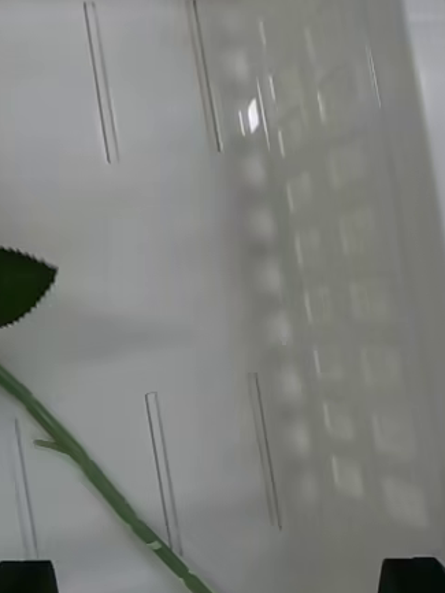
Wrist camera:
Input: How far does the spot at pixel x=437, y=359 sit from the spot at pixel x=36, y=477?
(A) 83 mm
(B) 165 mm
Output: (B) 165 mm
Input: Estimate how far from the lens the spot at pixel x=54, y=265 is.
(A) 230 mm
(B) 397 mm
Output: (A) 230 mm
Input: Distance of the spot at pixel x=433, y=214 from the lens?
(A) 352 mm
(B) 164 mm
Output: (B) 164 mm
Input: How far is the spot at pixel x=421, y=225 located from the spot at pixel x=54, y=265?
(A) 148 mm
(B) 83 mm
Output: (A) 148 mm
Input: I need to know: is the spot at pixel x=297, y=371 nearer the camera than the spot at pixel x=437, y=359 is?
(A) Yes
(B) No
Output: (B) No
